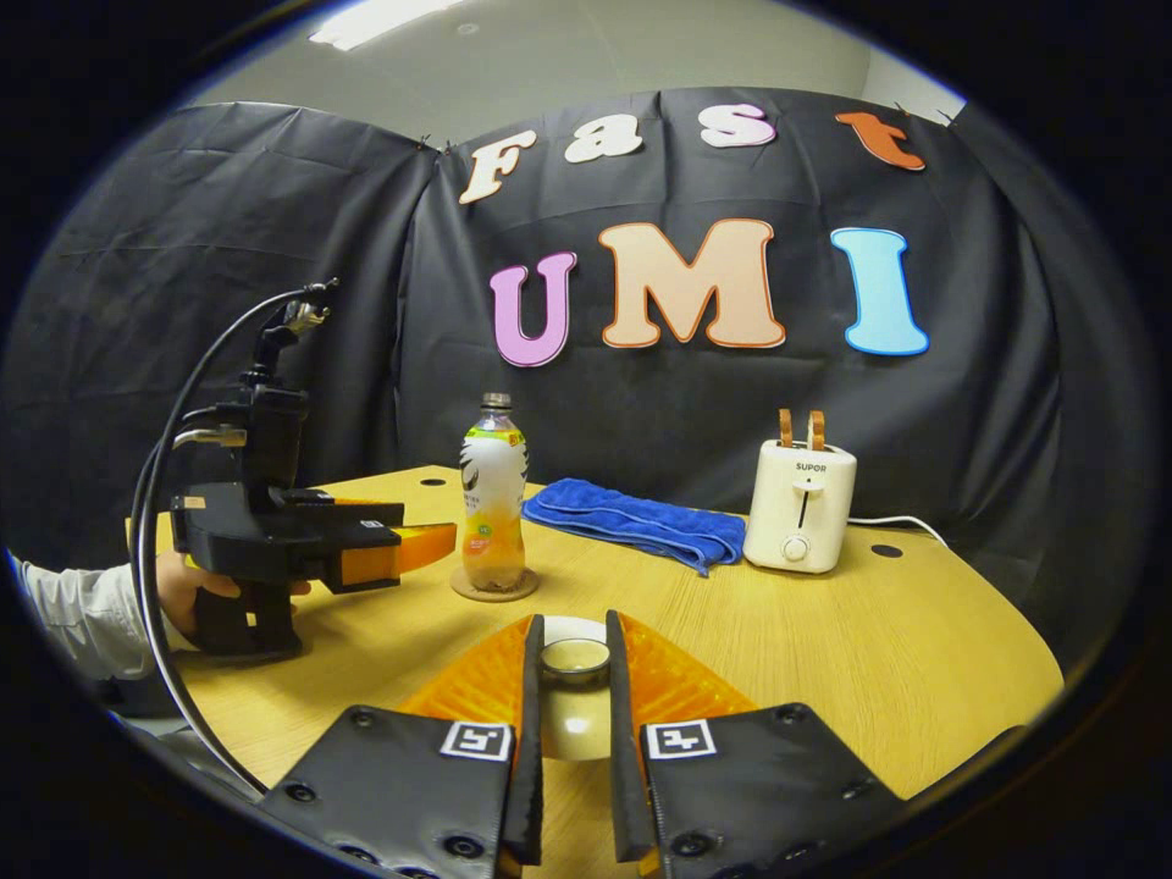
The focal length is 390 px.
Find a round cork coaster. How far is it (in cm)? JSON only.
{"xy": [460, 584], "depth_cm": 36.6}
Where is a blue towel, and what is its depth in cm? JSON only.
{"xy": [678, 532], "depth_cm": 49.7}
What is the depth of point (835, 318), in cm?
58.1
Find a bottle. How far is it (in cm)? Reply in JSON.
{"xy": [493, 455], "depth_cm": 33.0}
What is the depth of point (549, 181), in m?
0.90
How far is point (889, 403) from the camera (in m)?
0.54
